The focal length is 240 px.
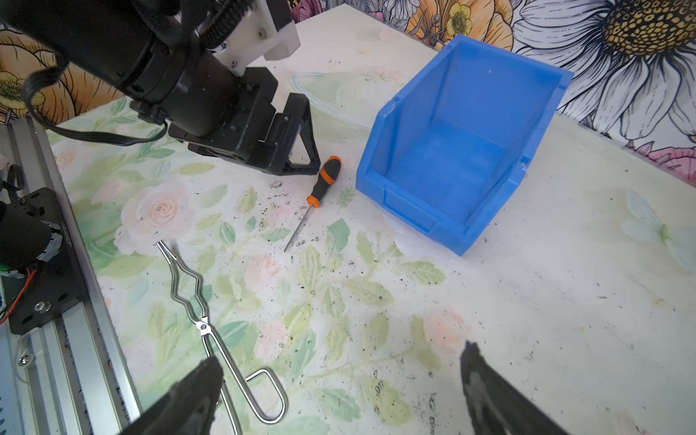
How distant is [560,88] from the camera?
281 millimetres

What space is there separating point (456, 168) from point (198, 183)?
15.42 inches

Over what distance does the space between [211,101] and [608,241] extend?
472 millimetres

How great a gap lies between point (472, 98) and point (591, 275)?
0.271 metres

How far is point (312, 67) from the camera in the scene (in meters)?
0.507

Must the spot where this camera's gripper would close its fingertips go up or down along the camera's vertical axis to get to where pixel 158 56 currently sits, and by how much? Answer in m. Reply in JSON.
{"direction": "up", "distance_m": 0.147}

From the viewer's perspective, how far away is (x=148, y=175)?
374mm

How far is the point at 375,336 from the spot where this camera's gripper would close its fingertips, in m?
0.182

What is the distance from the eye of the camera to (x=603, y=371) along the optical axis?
0.804 feet

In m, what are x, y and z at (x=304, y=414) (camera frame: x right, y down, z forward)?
(-0.035, 0.166, 0.232)

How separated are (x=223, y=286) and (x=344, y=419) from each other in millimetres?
188

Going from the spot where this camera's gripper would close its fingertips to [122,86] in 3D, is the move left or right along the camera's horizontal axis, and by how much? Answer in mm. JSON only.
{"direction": "left", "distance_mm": 129}

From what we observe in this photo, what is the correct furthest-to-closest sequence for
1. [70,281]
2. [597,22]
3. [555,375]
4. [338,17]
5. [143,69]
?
1. [338,17]
2. [597,22]
3. [70,281]
4. [555,375]
5. [143,69]

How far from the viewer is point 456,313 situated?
10.75 inches

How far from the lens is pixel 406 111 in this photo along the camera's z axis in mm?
302

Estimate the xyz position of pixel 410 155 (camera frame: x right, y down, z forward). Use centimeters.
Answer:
(11.0, -10.7, 38.5)

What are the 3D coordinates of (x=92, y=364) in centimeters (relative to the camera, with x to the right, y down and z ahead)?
(-26.3, 13.5, 25.6)

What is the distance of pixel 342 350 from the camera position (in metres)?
0.257

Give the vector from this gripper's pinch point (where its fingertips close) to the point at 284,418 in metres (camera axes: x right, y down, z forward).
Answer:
(-0.053, 0.118, 0.136)

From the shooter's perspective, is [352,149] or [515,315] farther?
[352,149]

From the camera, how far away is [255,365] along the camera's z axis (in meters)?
0.251

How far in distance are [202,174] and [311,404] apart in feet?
1.080

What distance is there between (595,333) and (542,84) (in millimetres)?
282

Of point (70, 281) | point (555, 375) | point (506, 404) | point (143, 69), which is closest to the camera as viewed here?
point (506, 404)

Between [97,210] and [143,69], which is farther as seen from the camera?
[97,210]

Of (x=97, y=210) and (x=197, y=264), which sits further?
(x=97, y=210)

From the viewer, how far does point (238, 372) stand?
249mm
